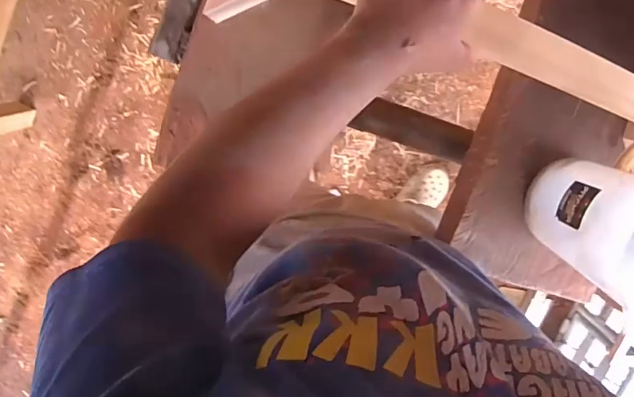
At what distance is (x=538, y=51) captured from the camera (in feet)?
1.41

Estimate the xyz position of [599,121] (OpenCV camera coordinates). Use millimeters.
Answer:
(351, -86, 534)

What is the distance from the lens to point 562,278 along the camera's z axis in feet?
1.90

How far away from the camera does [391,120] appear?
568 millimetres

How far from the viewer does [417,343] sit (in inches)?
10.72

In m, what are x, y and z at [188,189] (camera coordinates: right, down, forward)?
(-0.087, -0.003, 0.325)

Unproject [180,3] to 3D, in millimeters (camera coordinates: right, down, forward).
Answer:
(-165, -214, 518)

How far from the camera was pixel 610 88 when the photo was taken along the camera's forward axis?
1.434ft

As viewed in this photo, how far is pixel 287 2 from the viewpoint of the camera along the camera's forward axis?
470 millimetres

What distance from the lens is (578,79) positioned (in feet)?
1.43

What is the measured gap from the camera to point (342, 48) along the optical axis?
36.7 centimetres

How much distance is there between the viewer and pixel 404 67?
0.39 m
